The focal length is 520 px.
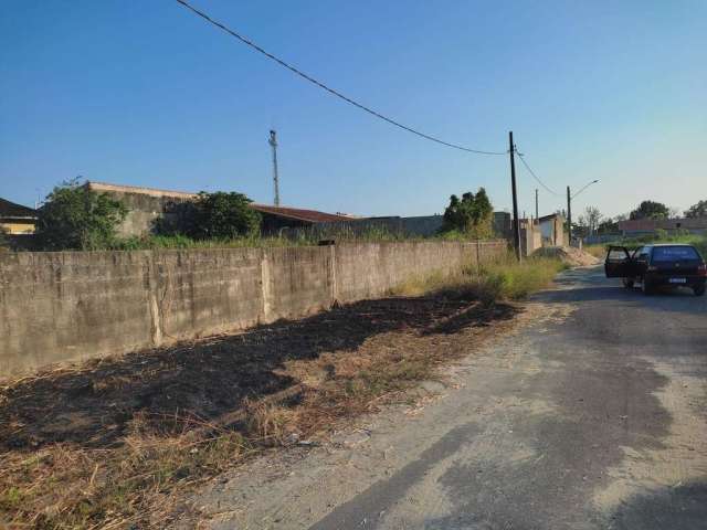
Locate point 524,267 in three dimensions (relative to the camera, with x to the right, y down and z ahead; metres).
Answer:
(6.49, 0.11, 19.67)

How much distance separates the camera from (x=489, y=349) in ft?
28.3

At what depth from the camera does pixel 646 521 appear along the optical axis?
314 cm

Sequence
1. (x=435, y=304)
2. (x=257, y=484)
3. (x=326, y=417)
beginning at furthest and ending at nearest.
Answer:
(x=435, y=304) → (x=326, y=417) → (x=257, y=484)

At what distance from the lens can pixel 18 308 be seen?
6449 millimetres

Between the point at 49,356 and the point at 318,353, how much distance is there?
142 inches

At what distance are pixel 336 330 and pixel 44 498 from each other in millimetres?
6610

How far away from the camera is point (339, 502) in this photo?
11.5 ft

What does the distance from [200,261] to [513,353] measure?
5699 millimetres

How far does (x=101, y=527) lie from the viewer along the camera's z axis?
128 inches

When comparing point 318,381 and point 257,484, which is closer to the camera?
point 257,484

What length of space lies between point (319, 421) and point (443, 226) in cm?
2924

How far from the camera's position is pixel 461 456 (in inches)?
166

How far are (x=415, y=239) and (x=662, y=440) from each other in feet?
54.0

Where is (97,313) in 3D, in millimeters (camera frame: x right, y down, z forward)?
(-3698, 695, 7477)

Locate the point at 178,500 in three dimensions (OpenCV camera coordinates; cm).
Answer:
(-121, 163, 357)

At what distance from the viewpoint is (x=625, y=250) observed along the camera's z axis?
17.0m

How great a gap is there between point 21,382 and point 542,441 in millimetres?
5865

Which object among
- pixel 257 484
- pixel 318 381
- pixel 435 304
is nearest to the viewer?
pixel 257 484

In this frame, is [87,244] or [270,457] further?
[87,244]

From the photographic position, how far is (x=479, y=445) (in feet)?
14.6

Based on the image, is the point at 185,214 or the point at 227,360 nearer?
the point at 227,360

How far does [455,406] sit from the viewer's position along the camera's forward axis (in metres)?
5.55
